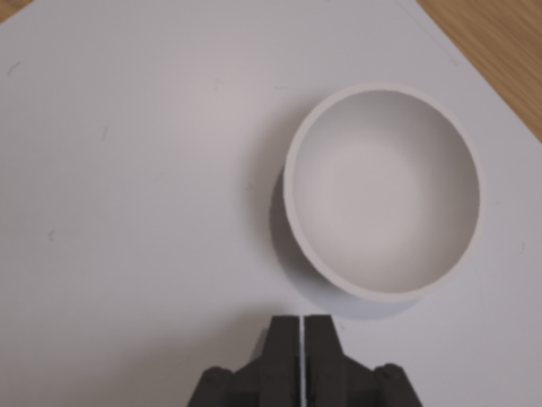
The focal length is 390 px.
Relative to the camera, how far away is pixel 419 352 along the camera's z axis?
0.500 ft

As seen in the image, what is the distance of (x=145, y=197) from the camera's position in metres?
0.140

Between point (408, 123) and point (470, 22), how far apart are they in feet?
0.239

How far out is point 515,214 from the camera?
0.549 ft

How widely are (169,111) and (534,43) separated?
0.176 meters

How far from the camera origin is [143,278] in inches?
5.41

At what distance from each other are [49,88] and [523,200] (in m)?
0.197

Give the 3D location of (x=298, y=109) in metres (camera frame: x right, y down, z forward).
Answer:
(0.011, -0.038, 0.154)

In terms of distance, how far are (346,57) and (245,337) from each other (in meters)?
0.119

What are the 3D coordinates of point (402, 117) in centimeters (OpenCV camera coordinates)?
(5.1, -3.3, 14.7)

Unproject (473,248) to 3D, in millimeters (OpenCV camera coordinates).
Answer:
(74, 16, 137)

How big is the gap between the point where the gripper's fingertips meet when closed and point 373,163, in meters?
0.074

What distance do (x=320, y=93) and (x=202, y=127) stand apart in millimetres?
49

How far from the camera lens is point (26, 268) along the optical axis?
13.2 centimetres

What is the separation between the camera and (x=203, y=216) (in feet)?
0.470

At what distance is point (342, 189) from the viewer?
0.150 metres

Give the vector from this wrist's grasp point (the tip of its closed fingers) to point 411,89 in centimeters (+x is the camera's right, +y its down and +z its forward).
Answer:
(4.1, -8.9, 0.9)

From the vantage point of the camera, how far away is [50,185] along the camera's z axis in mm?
135

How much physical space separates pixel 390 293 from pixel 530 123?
0.118 m

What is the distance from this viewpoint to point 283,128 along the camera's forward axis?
15.2 centimetres
